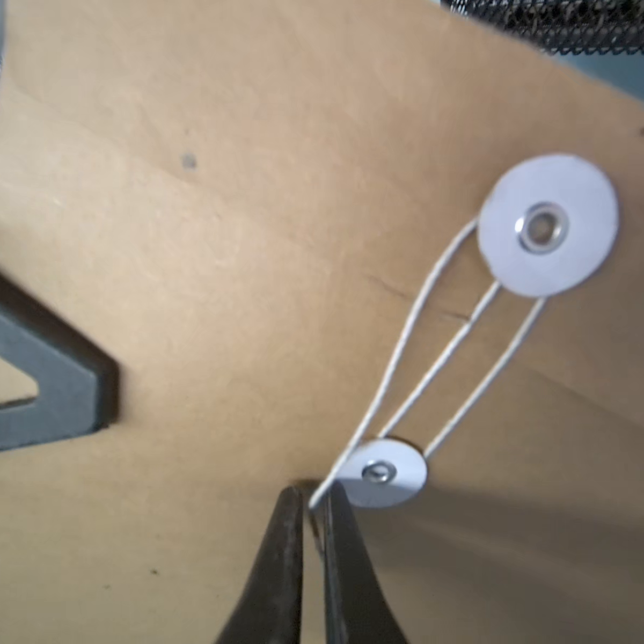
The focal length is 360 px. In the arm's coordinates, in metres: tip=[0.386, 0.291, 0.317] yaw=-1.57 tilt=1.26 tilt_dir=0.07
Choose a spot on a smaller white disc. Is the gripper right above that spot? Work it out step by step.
Smaller white disc: pixel (386, 473)
Spot straight below the gripper: (313, 517)
Error right in the picture ~ 0.021 m
Error up in the picture ~ 0.004 m
Picture right, in the arm's axes = (cos(yaw), sin(yaw)) = (cos(-1.57), sin(-1.57)) = (0.001, -1.000)
Picture up, in the arm's axes = (-sin(yaw), cos(yaw)) = (1.000, 0.001)
Move = error right * picture right + error up * picture up = 0.021 * (0.001, -1.000) + 0.004 * (1.000, 0.001) = (0.004, -0.021) m
Goal = tip + move = (0.386, 0.291) + (0.004, -0.021) = (0.390, 0.270) m
Length of the move = sqrt(0.004**2 + (-0.021)**2) = 0.021 m
Lined up (within 0.02 m)? 0.021 >= 0.02, so no
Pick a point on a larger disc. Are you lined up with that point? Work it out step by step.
Larger disc: pixel (548, 226)
Spot straight below the gripper: (313, 517)
Error right in the picture ~ 0.055 m
Error up in the picture ~ 0.025 m
Picture right, in the arm's axes = (cos(yaw), sin(yaw)) = (cos(-1.57), sin(-1.57)) = (0.001, -1.000)
Picture up, in the arm's axes = (-sin(yaw), cos(yaw)) = (1.000, 0.001)
Move = error right * picture right + error up * picture up = 0.055 * (0.001, -1.000) + 0.025 * (1.000, 0.001) = (0.025, -0.055) m
Goal = tip + move = (0.386, 0.291) + (0.025, -0.055) = (0.411, 0.236) m
Length of the move = sqrt(0.025**2 + (-0.055)**2) = 0.060 m
Lined up (within 0.02 m)? 0.060 >= 0.02, so no
